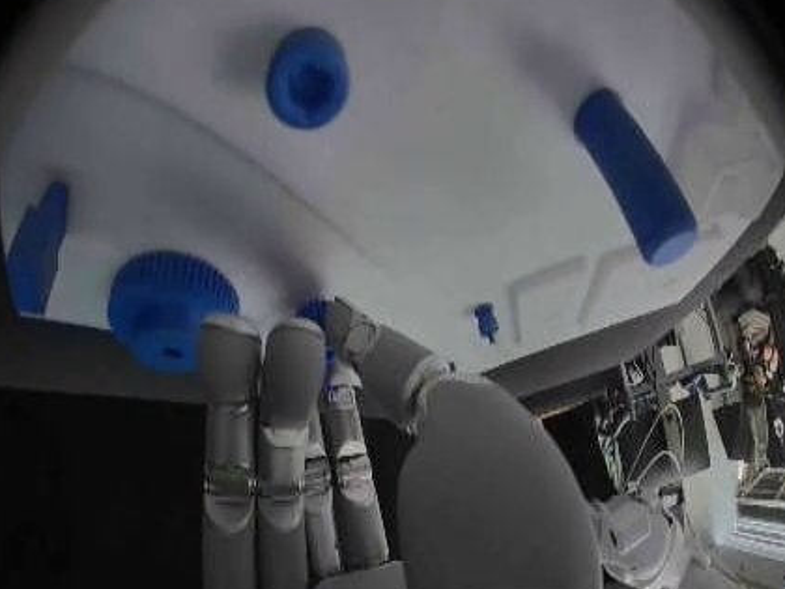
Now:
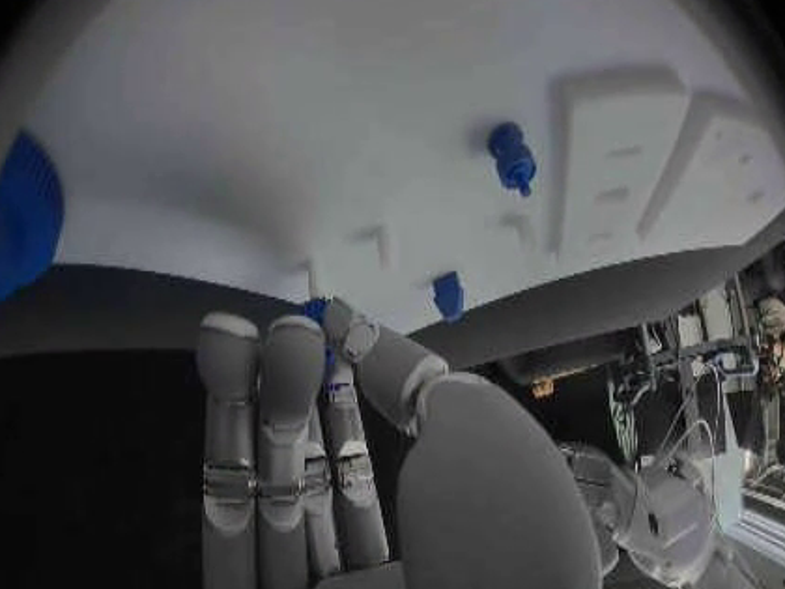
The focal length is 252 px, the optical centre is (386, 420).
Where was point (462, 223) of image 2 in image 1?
[455, 340]
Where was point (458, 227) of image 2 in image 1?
[453, 341]
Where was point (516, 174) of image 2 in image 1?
[484, 329]
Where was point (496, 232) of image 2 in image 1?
[476, 340]
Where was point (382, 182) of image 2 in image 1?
[413, 329]
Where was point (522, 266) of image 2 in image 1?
[496, 352]
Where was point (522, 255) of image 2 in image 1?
[495, 347]
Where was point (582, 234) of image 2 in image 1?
[533, 335]
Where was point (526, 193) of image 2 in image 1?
[489, 339]
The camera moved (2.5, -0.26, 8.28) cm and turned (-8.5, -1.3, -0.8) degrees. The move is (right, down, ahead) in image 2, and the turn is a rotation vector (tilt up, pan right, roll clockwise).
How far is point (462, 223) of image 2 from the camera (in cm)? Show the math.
Match in image 1: (455, 340)
Lens distortion: too large to triangulate
Depth ≈ 11.1 cm
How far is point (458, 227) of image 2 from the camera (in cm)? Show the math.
Match in image 1: (453, 341)
Lens distortion: too large to triangulate
Depth ≈ 11.4 cm
